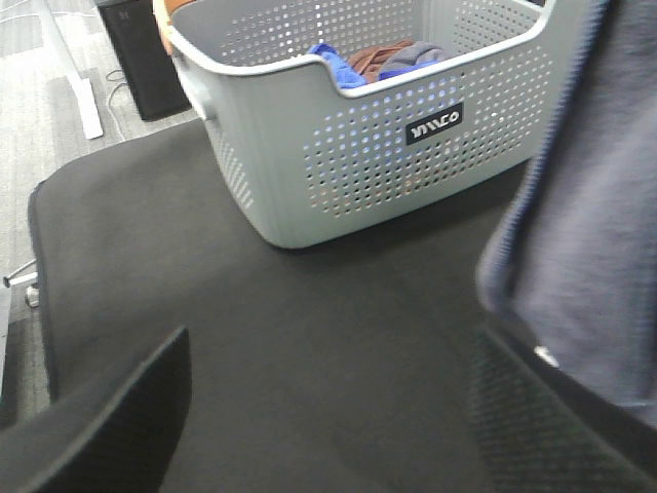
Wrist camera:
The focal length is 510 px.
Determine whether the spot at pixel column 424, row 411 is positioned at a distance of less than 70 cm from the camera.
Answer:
Yes.
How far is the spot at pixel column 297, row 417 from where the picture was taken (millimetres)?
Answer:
That's 367 mm.
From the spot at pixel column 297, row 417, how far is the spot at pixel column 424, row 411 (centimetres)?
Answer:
roughly 9.0 cm
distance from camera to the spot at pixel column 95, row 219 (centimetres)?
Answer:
Estimated at 56.4 cm.
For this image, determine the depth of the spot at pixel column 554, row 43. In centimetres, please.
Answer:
Around 44.8 cm.
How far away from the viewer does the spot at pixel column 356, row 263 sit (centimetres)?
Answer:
Close to 47.0 cm.
